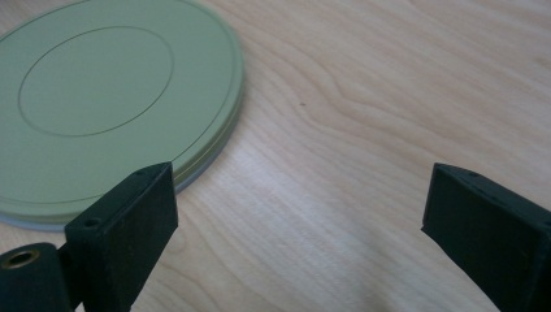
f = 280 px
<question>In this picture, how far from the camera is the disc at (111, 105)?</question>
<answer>approx. 14.9 cm</answer>
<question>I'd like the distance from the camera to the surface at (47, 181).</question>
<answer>approx. 12.9 cm</answer>
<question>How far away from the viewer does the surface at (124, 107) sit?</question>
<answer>approx. 14.9 cm</answer>
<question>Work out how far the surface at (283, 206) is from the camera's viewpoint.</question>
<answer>approx. 13.6 cm</answer>
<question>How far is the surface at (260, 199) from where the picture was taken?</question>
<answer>approx. 13.8 cm</answer>
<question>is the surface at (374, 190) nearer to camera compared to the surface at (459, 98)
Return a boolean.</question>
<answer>true</answer>
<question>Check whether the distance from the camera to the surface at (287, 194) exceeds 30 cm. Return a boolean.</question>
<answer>false</answer>
